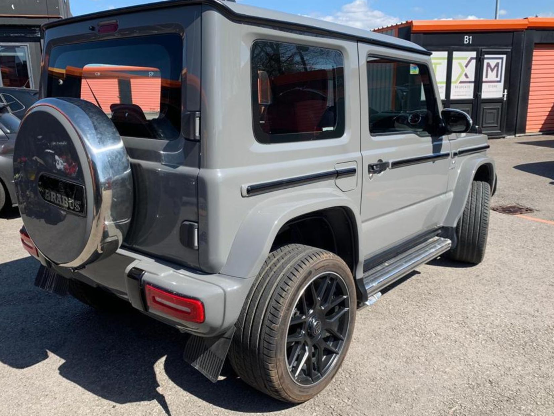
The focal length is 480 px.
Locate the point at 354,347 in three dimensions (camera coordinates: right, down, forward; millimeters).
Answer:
(500, 905, 3121)

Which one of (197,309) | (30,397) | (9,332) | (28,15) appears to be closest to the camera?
(197,309)

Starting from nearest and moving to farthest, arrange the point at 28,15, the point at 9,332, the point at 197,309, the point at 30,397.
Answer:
the point at 197,309 < the point at 30,397 < the point at 9,332 < the point at 28,15

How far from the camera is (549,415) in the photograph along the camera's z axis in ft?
8.14

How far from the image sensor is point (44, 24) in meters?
2.95

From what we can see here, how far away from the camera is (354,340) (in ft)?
10.5

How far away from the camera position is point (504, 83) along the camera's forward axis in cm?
1335

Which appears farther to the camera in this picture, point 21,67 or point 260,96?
point 21,67

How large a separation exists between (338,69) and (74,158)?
1532mm

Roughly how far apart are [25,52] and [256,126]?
14.6m

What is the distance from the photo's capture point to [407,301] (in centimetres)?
380

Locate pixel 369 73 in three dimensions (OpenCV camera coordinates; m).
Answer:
(0.59, -0.85, 3.03)

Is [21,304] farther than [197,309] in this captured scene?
Yes

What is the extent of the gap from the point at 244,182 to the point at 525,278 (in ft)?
10.5

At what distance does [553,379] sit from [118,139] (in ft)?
8.97

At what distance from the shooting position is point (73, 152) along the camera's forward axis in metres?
2.17

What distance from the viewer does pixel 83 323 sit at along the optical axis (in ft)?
11.2

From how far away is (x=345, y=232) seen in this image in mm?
2848

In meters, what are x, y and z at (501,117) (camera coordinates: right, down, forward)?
(6.34, -2.57, 13.62)

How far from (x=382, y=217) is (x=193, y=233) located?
1541 mm

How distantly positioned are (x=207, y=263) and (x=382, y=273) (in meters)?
1.50

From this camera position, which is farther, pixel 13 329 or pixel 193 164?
pixel 13 329

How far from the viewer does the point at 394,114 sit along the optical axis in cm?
338
